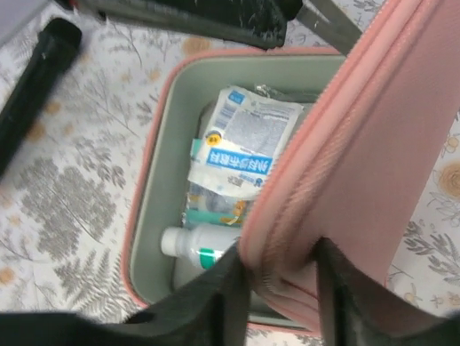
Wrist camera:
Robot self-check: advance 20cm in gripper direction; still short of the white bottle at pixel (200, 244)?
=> no
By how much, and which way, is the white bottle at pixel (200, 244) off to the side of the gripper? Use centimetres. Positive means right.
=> -8.2
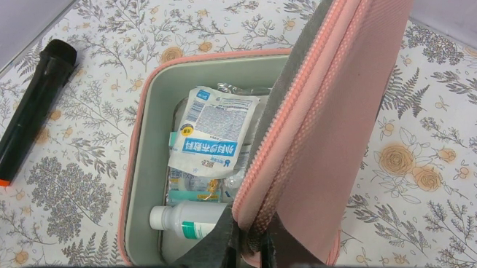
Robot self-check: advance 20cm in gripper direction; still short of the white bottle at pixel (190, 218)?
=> no
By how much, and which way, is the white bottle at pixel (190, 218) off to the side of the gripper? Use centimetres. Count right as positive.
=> -6.9
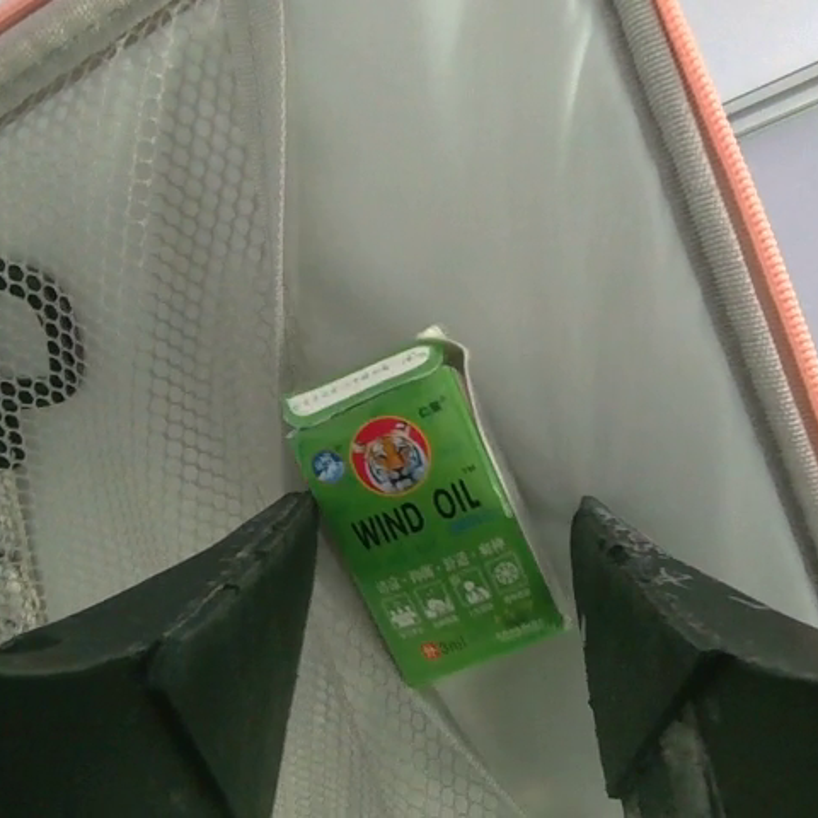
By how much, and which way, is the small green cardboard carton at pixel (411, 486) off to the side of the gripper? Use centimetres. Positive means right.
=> -0.5
